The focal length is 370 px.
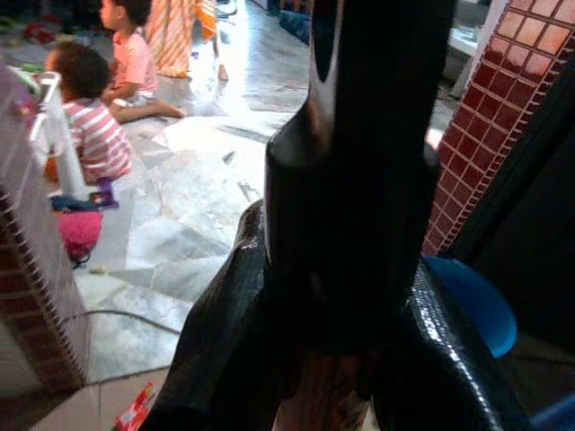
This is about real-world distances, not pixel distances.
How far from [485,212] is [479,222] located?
0.031m

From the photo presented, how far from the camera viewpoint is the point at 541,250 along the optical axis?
0.904 meters

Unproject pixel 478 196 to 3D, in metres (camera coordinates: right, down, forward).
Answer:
(0.453, -0.043, 0.875)

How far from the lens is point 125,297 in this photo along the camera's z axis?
95.3cm

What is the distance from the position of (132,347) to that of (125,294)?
0.155 meters

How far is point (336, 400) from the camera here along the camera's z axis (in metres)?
0.071

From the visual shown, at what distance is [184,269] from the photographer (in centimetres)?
105.3

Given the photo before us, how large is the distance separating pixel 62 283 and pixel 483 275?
101.6 centimetres

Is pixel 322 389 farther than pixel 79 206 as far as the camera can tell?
No

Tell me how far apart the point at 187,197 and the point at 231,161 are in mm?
296

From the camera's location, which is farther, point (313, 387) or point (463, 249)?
point (463, 249)

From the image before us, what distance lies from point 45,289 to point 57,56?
2.793ft

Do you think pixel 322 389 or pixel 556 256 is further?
pixel 556 256

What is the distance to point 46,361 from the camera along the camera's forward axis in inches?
27.38

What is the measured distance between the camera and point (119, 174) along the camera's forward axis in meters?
1.305

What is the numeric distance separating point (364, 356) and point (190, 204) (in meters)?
1.260

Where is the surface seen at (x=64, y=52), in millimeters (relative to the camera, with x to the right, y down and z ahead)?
(-676, -486, 1099)

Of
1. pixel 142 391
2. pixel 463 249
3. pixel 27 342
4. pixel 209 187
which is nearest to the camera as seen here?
pixel 27 342

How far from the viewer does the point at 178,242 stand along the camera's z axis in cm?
112.6

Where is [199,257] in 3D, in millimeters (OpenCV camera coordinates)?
(-270, 129, 1097)

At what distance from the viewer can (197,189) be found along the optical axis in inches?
52.66

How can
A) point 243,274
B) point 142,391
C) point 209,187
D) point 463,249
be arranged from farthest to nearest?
point 209,187 > point 463,249 > point 142,391 > point 243,274

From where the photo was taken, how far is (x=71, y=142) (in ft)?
3.508
